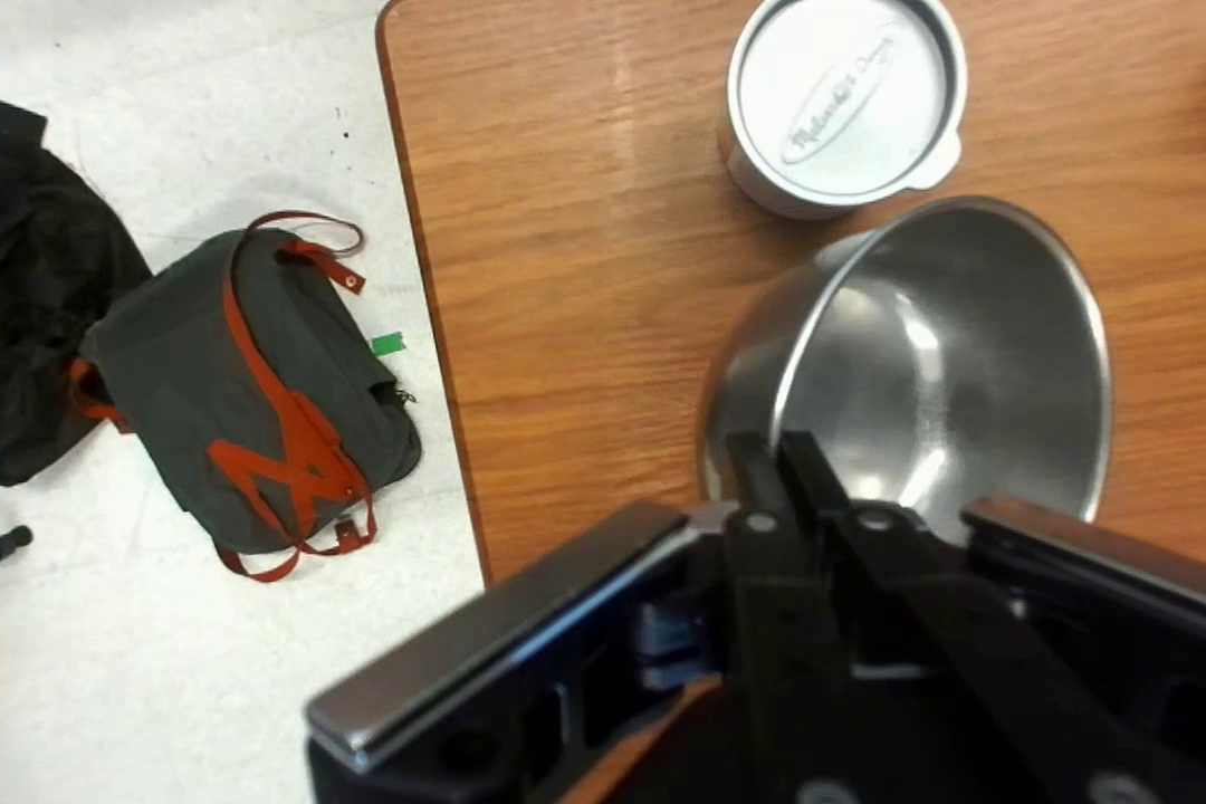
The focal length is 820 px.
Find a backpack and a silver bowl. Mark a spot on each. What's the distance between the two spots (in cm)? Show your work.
Backpack: pixel (229, 370), depth ≈ 96.6 cm
Silver bowl: pixel (915, 350), depth ≈ 22.7 cm
Difference across the image ≈ 55.9 cm
Depth difference = 96.6 - 22.7 = 73.9 cm
Straight-line distance = sqrt(difference across the image^2 + depth difference^2) = sqrt(55.9^2 + 73.9^2) = 92.7 cm
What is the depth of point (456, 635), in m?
0.098
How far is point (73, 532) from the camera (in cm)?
112.0
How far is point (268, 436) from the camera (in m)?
0.983
